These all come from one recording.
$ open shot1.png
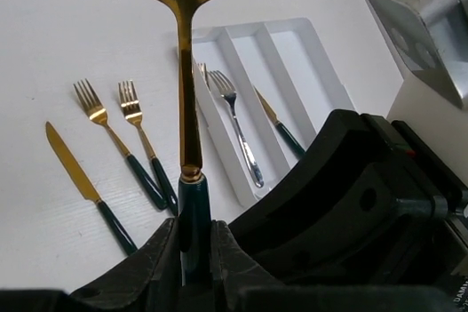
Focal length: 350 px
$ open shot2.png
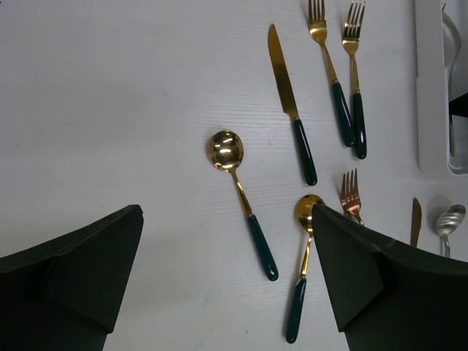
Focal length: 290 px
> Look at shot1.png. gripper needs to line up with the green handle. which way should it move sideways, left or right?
left
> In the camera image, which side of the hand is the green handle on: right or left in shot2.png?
right
